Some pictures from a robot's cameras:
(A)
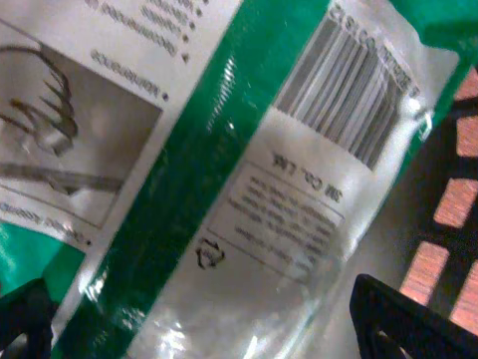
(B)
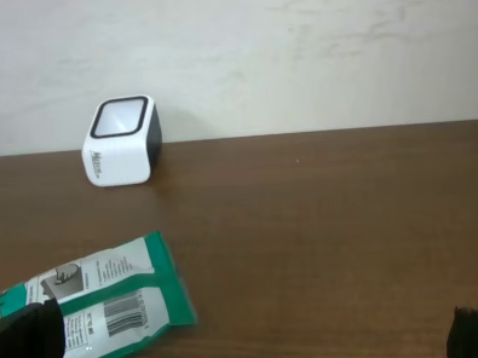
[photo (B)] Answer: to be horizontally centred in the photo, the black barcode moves right.
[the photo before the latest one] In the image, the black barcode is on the right.
